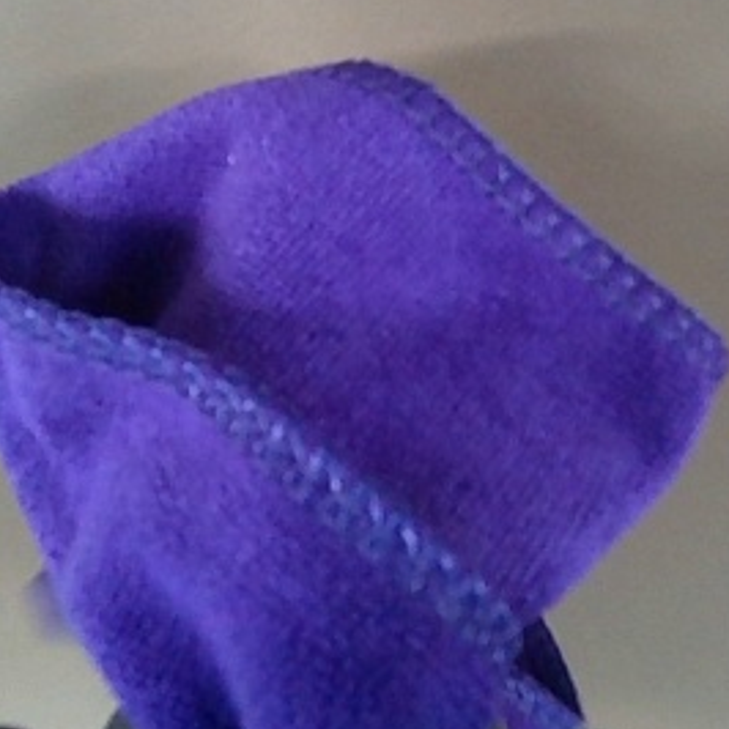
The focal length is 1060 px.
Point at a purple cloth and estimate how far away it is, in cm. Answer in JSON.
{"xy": [327, 398], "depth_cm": 11.9}
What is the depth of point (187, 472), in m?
0.109
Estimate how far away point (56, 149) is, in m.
0.199
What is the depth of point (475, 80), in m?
0.192
